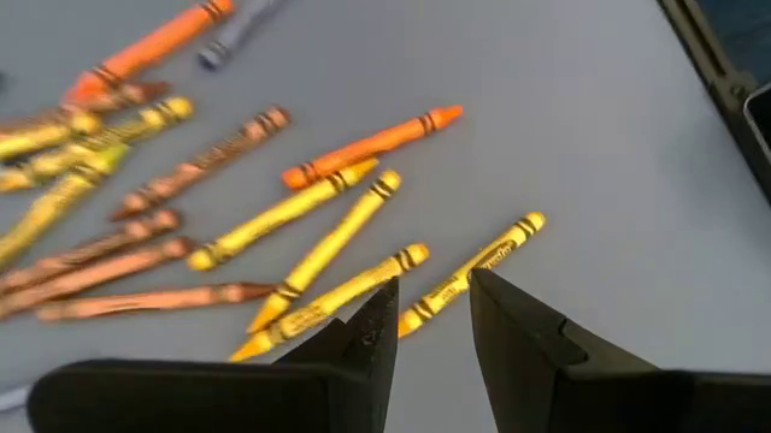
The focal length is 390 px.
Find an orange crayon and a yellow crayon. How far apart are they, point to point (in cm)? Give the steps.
Orange crayon: at (375, 147), depth ~ 18.2 cm
Yellow crayon: at (495, 249), depth ~ 17.4 cm
Difference in the image plane ~ 7.2 cm
Depth difference = 18.2 - 17.4 = 0.8 cm
Straight-line distance = sqrt(difference in the image plane**2 + depth difference**2) = sqrt(7.2**2 + 0.8**2) = 7.2 cm
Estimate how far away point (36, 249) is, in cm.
16.6
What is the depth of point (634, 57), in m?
0.215
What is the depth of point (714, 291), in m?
0.180
